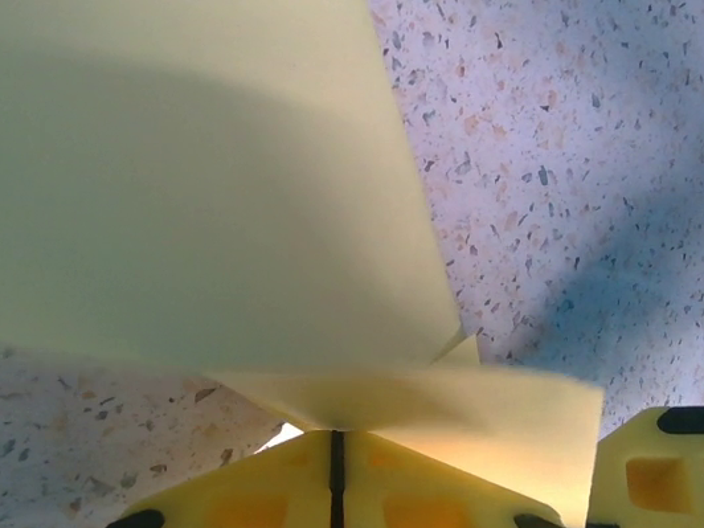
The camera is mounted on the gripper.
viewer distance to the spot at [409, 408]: 4 in
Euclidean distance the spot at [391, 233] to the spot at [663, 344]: 5 in
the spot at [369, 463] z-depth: 3 in
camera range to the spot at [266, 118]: 3 in
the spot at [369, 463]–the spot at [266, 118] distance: 2 in
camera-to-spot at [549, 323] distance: 6 in
